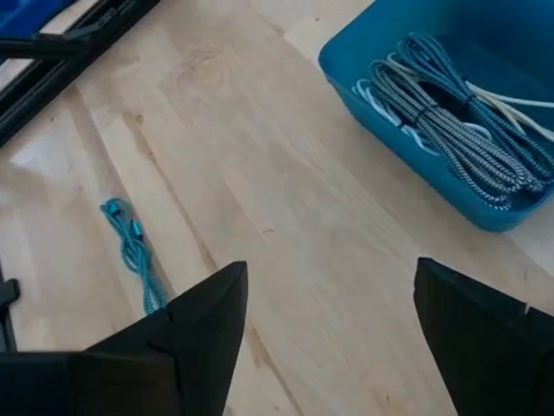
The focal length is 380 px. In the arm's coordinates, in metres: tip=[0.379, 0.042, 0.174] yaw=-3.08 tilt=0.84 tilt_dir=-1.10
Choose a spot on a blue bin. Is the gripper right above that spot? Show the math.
Blue bin: pixel (540, 50)
Spot straight below the gripper: (413, 328)
Error right in the picture ≈ 0.112 m
Error up in the picture ≈ 0.179 m
Picture right, in the arm's axes = (cos(yaw), sin(yaw)) = (cos(-3.08), sin(-3.08)) = (-0.998, -0.062)
Picture up, in the arm's axes = (-sin(yaw), cos(yaw)) = (0.062, -0.998)
Move = error right × picture right + error up × picture up = 0.112 × (-0.998, -0.062) + 0.179 × (0.062, -0.998) = (-0.101, -0.186) m
New position = tip + move = (0.379, 0.042) + (-0.101, -0.186) = (0.278, -0.144) m
Distance to move = √((-0.101)² + (-0.186)²) = 0.212 m
Lined up (within 0.02 m)? 0.212 ≥ 0.02, so no
